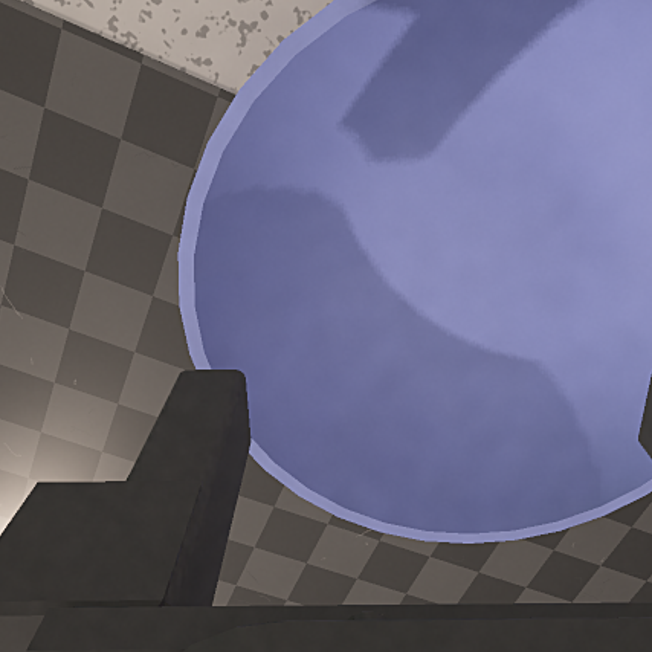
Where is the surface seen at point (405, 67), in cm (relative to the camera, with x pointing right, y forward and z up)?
(1.6, 12.0, 5.0)

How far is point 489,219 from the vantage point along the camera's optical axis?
141 mm

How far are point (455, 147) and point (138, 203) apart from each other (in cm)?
7.3

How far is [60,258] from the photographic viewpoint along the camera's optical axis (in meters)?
0.15

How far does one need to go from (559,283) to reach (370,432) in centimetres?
5.9

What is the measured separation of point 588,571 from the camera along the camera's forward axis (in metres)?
0.19

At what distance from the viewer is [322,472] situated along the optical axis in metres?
0.15

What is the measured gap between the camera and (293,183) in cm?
13.1

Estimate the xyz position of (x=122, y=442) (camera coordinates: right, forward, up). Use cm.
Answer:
(-5.6, 17.4, -3.2)

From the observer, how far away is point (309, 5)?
0.13m

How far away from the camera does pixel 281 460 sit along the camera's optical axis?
140 mm

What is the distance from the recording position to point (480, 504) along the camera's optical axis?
15.1 centimetres

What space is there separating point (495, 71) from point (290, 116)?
0.140 feet
